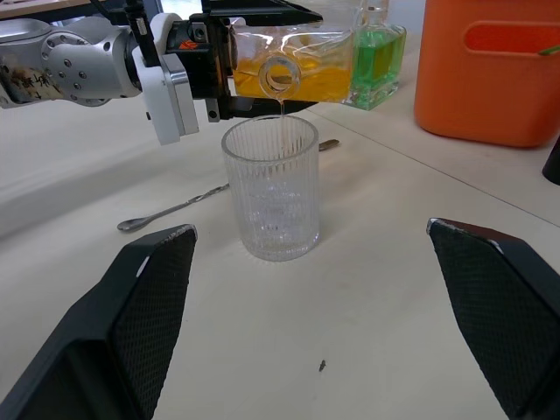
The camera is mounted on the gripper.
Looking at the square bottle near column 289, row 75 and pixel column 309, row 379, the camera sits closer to pixel column 309, row 379.
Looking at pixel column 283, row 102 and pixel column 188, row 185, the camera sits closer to pixel column 283, row 102.
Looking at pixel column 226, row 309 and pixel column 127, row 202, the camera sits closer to pixel column 226, row 309.
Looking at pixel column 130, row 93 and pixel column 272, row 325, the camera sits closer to pixel column 272, row 325.
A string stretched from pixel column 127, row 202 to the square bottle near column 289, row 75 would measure 20.5 cm.
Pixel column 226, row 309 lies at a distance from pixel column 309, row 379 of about 7.4 cm.
